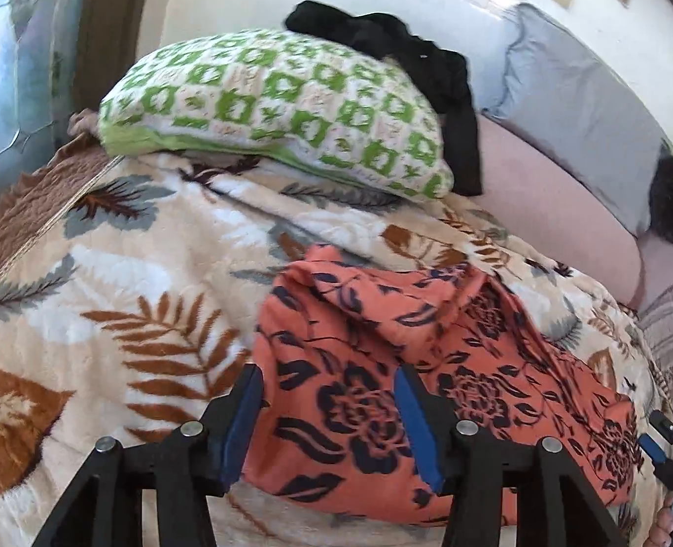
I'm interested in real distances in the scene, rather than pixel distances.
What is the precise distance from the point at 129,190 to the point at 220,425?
13.38 inches

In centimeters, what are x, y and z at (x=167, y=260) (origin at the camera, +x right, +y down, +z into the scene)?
(-14.8, -1.3, 23.8)

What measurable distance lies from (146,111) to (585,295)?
0.828 m

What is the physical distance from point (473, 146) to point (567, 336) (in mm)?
361

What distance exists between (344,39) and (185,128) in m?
0.276

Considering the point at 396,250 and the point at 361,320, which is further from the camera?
the point at 396,250

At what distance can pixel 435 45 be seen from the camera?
414mm

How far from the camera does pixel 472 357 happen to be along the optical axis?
246mm

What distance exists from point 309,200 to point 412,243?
136mm

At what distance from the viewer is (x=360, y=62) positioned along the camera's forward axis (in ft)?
1.138

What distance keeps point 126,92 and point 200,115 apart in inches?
4.44

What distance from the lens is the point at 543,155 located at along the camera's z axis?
0.531 meters

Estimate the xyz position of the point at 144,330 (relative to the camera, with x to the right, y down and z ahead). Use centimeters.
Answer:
(-14.0, 4.0, 18.6)

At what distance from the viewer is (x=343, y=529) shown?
0.131m

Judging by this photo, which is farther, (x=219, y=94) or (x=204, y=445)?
(x=219, y=94)

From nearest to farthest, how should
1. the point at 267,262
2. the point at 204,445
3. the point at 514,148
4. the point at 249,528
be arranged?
the point at 204,445
the point at 249,528
the point at 267,262
the point at 514,148

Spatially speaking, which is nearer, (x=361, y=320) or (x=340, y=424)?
(x=340, y=424)

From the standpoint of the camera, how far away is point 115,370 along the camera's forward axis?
15.5cm

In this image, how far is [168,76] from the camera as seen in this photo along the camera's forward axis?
0.263 m

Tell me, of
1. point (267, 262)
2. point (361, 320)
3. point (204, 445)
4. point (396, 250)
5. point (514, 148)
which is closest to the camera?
point (204, 445)

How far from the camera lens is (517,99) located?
49.9 centimetres

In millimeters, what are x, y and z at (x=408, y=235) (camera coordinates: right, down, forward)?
(91, -49, 374)

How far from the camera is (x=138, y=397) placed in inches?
5.90
